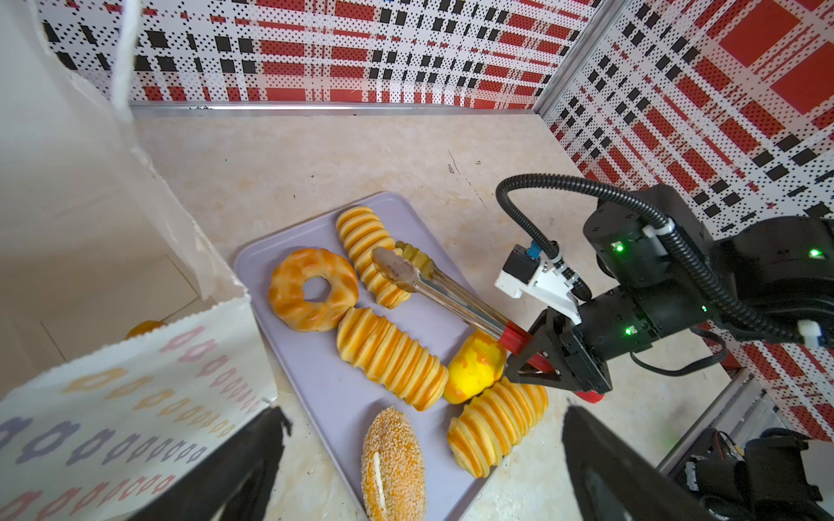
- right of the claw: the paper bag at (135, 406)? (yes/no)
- No.
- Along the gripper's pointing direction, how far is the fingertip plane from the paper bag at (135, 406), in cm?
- Estimated 2.1 cm.
